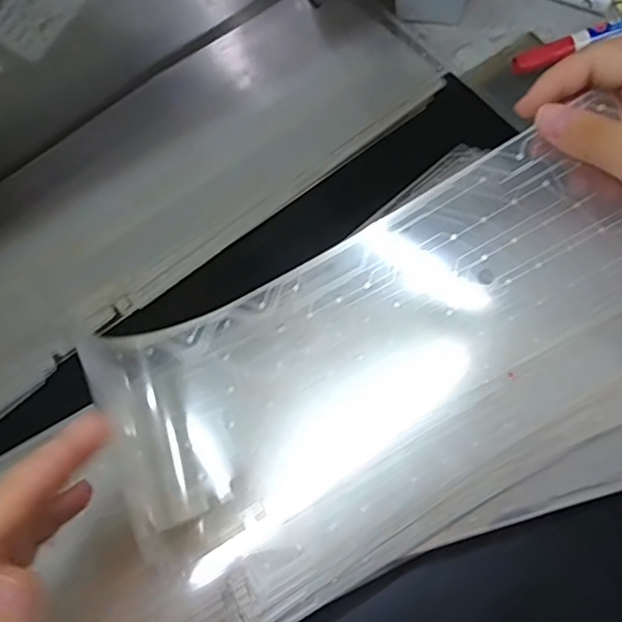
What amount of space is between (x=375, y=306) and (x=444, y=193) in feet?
0.246

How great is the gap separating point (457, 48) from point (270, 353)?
301mm

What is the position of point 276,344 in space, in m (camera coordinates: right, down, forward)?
(-0.019, 0.021, 0.328)

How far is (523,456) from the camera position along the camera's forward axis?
0.284m

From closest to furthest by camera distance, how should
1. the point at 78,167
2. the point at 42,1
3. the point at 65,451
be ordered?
1. the point at 65,451
2. the point at 42,1
3. the point at 78,167

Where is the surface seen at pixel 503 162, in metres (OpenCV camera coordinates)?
(0.107, -0.080, 0.310)

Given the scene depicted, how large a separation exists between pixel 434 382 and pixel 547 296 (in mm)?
80

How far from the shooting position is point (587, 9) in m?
0.436

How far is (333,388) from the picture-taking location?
0.309 metres

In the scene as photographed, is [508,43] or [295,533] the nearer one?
[295,533]

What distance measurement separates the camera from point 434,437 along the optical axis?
0.288 meters

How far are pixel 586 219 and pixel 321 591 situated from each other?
0.802ft

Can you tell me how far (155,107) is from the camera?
0.558 meters

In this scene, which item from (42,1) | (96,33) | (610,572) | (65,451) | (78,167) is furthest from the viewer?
(78,167)

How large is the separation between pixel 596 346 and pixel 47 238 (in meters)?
0.467

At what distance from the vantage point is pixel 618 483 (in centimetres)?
28.5

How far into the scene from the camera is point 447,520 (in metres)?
0.281

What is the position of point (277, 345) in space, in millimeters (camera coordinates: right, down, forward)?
(-18, 21, 328)

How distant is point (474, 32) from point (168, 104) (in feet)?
0.926

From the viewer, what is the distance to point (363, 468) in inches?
11.33

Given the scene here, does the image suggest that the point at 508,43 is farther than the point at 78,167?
No

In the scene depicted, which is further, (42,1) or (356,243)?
(42,1)

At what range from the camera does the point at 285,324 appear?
13.03 inches
